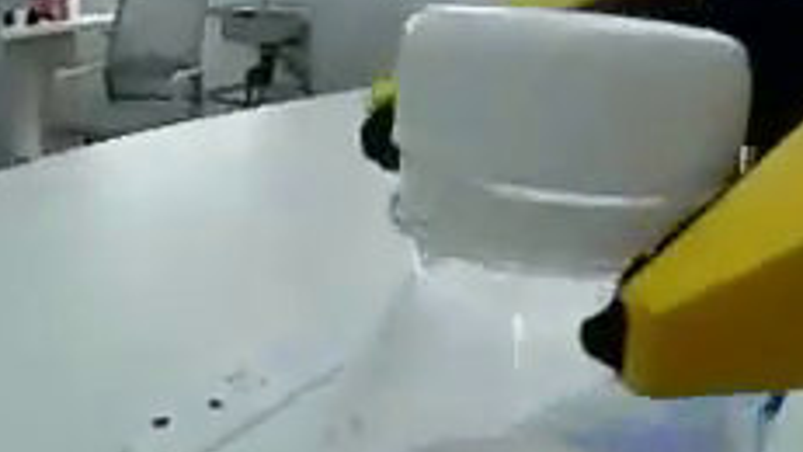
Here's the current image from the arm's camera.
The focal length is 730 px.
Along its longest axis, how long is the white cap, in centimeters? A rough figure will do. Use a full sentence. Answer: At its longest, the white cap measures roughly 3 cm.
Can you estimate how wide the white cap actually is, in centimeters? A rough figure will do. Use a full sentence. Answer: The span of the white cap from edge to edge is 2 cm.
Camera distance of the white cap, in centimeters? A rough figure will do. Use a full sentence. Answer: The white cap lies at roughly 6 cm from the camera.
